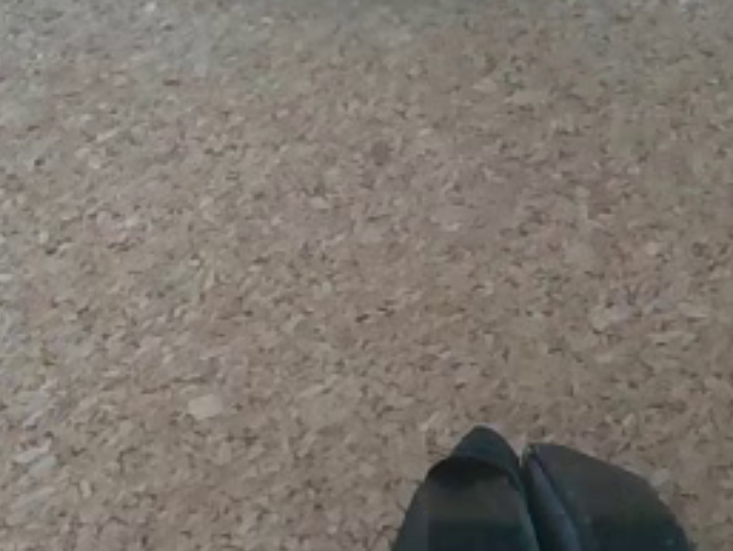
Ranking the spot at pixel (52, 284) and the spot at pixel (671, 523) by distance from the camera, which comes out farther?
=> spot at pixel (52, 284)
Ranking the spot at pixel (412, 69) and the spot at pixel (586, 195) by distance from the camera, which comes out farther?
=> spot at pixel (412, 69)
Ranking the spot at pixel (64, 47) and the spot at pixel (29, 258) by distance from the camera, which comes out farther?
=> spot at pixel (64, 47)
